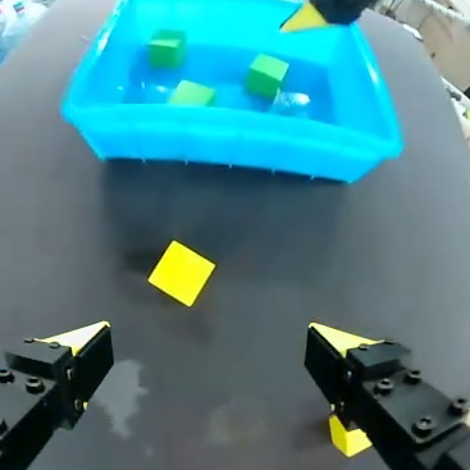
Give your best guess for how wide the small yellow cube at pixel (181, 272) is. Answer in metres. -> 0.031 m
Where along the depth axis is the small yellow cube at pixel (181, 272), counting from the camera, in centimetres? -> 16.3 cm
